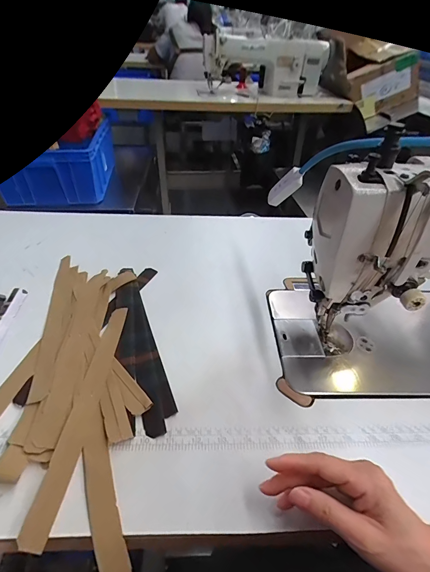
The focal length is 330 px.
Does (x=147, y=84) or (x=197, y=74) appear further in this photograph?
(x=197, y=74)

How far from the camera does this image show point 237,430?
0.34 m

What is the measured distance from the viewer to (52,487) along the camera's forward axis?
286mm

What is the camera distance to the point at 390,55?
153.7 cm

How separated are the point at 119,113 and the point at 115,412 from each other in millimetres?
1510

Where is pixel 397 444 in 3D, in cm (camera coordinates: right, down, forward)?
(18.5, 16.0, 33.1)

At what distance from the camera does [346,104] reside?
145.0 cm

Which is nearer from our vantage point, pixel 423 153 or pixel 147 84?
pixel 423 153

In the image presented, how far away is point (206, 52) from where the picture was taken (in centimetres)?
145.6

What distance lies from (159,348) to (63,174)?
98.7 cm

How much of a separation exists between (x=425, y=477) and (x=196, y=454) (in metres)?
0.22

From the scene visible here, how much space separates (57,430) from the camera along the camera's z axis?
31.8 centimetres

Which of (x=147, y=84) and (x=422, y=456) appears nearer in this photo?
(x=422, y=456)

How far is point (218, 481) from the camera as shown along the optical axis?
0.30m

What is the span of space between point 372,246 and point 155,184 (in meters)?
1.76

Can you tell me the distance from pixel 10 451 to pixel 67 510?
7.6 cm

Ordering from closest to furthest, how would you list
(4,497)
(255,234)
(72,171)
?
(4,497) < (255,234) < (72,171)

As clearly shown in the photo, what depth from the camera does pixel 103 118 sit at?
53.21 inches

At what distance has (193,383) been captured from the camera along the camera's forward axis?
37.4 centimetres

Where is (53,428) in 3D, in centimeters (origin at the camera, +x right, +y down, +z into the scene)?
(-15.7, 13.9, 31.9)

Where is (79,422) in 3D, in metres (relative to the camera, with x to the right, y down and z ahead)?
(-0.135, 0.136, 0.327)

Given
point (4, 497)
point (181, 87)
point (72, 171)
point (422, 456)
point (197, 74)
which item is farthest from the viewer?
point (197, 74)

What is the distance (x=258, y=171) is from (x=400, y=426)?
1.46m
